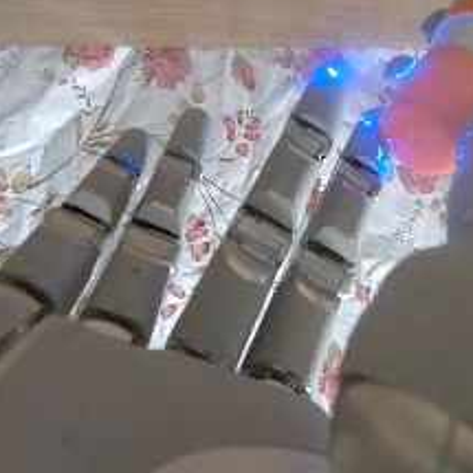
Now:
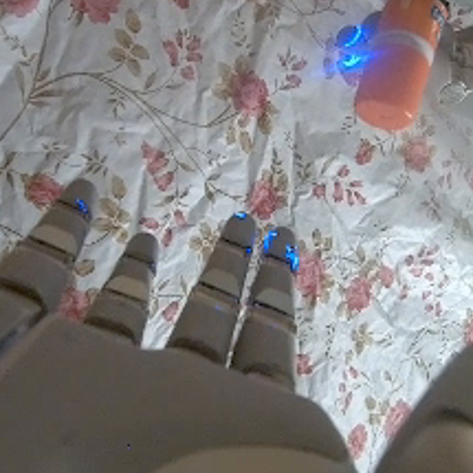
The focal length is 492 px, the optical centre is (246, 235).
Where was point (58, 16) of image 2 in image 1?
[128, 76]
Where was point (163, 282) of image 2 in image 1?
hidden
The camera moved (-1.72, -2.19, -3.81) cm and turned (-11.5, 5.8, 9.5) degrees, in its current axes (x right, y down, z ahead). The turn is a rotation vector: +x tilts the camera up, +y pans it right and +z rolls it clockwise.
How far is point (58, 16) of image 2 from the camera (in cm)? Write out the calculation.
Match in image 1: (128, 76)
Lens distortion: small, but non-square pixels can throw off triangulation
Depth by eye: about 53.3 cm
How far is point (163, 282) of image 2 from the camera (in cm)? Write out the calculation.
Match in image 1: hidden, so can't triangulate
Depth by eye: about 58.7 cm
